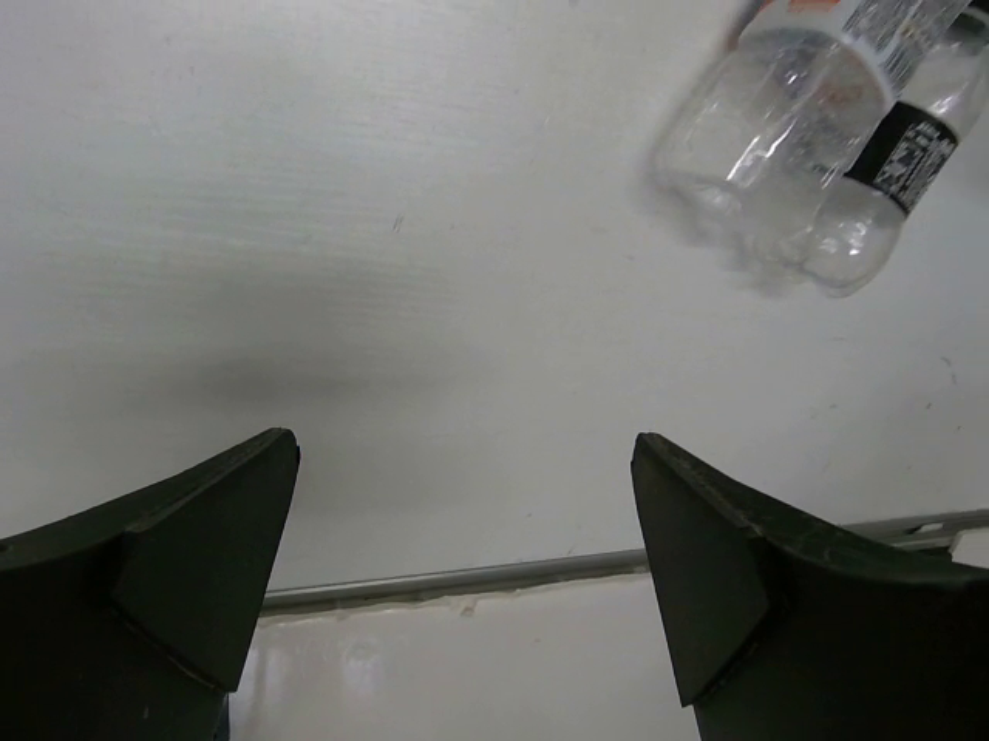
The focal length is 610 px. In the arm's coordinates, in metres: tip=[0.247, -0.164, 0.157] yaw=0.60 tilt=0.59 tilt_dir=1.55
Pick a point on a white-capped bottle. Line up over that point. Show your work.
White-capped bottle: pixel (781, 119)
Spot straight below the gripper: (356, 289)
Error right in the picture ≈ 0.188 m
Error up in the picture ≈ 0.070 m
Picture right, in the arm's axes = (cos(yaw), sin(yaw)) = (cos(0.60), sin(0.60)) = (0.825, 0.565)
Picture up, in the arm's axes = (-sin(yaw), cos(yaw)) = (-0.565, 0.825)
Move = error right × picture right + error up × picture up = 0.188 × (0.825, 0.565) + 0.070 × (-0.565, 0.825) = (0.116, 0.164) m
Goal = tip + move = (0.247, -0.164) + (0.116, 0.164) = (0.363, 0.000) m
Distance to move = √(0.116² + 0.164²) = 0.201 m
Already lined up (within 0.02 m)? 0.201 ≥ 0.02, so no
